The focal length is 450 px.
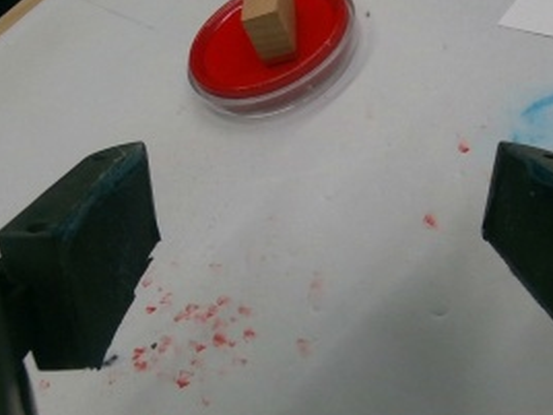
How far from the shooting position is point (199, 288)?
157 millimetres

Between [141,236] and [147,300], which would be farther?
[147,300]

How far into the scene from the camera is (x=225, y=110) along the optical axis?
19.4 centimetres

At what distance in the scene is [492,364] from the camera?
111 mm

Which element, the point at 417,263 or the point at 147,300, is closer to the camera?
the point at 417,263

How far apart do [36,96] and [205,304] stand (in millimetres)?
201

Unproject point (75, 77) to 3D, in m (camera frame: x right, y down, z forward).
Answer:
(-0.120, -0.078, 0.271)

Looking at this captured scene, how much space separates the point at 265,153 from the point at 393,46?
0.071m

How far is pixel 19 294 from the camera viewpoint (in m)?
0.070

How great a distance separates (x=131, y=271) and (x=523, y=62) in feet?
0.486

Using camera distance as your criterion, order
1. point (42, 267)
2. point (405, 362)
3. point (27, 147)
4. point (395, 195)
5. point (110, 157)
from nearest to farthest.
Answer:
point (42, 267)
point (110, 157)
point (405, 362)
point (395, 195)
point (27, 147)

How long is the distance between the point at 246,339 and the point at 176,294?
34 mm

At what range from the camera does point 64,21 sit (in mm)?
321

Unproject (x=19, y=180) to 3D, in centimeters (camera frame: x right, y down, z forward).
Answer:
(-13.1, -1.4, 23.5)

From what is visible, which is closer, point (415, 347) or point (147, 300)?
point (415, 347)

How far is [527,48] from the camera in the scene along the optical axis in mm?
158

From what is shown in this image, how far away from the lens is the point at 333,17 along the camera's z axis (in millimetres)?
186

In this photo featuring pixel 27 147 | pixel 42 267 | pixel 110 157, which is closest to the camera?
pixel 42 267

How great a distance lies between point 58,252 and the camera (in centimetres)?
7.0

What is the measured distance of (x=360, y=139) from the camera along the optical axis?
165 mm

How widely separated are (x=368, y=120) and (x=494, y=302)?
3.16 inches

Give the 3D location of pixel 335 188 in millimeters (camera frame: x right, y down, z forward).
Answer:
(21, -7, 157)

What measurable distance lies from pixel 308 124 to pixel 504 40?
0.265ft
